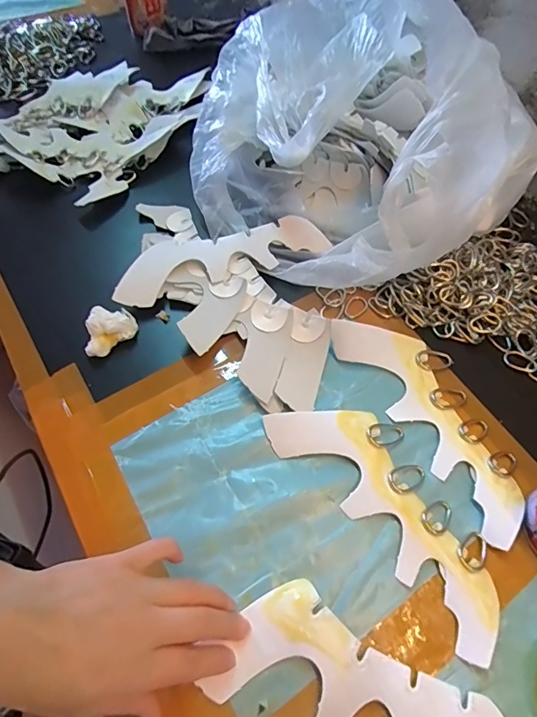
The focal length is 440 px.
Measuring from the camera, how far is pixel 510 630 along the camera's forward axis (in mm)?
307

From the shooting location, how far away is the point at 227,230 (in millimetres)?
462

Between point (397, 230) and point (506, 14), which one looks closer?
point (397, 230)

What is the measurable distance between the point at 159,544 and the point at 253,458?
100mm

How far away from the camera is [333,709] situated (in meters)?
0.28

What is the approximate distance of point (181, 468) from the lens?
0.35 metres

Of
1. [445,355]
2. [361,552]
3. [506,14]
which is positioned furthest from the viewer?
[506,14]

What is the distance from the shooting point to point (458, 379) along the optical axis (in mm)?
400

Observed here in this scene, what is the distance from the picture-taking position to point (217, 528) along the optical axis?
33.3 cm

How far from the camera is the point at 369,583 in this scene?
0.32 metres

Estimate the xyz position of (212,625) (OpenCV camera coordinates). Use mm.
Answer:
(-34, 164, 280)

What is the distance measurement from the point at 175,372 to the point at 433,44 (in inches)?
14.56

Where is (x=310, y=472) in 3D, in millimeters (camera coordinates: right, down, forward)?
(34, 91, 356)

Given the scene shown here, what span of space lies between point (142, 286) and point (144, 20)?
51.3 cm

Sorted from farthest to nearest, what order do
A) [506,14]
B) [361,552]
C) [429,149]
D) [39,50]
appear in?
[39,50] → [506,14] → [429,149] → [361,552]

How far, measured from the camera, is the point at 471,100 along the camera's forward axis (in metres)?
0.37

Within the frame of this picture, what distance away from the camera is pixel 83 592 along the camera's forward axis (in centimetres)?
25.6

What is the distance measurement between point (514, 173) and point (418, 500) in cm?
32.4

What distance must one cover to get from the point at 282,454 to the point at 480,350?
0.21 m

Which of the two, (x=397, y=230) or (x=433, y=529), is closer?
(x=433, y=529)

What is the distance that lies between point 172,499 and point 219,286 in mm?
200

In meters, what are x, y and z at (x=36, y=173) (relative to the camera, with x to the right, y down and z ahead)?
(-0.267, -0.213, 0.503)

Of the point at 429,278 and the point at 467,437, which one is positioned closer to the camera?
the point at 467,437
